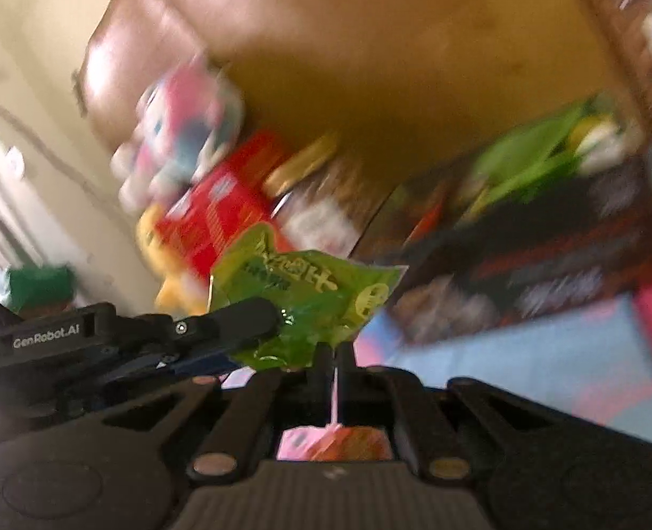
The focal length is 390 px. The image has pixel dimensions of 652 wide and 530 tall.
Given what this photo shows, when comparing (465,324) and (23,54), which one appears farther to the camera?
(23,54)

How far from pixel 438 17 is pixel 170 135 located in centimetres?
32.2

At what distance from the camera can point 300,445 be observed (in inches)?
10.44

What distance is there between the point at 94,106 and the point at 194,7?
331 mm

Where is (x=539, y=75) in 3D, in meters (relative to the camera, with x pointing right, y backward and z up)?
(0.212, -0.318, 0.187)

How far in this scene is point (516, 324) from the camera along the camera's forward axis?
0.732 feet

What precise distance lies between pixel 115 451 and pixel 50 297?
91.7 cm

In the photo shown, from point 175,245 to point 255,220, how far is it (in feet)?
0.54

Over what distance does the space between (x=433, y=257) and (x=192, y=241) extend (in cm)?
35.8

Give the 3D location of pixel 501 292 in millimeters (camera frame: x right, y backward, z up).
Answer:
(104, -217, -17)

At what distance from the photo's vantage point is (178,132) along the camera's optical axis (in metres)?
0.41

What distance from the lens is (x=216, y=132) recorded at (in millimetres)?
421

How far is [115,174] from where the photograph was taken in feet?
2.35

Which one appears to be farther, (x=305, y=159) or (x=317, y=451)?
(x=305, y=159)

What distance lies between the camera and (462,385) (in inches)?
3.34

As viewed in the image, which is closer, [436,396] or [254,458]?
[254,458]

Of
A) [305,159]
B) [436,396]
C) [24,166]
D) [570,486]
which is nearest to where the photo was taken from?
[570,486]

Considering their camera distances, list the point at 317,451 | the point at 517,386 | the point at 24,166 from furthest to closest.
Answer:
the point at 24,166, the point at 317,451, the point at 517,386

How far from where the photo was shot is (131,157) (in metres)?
0.49

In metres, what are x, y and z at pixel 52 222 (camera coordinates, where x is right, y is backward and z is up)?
(-0.589, -0.702, 0.087)

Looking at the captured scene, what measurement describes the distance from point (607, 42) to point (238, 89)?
441mm

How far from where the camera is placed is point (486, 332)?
237mm

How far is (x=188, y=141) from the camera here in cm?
41.7
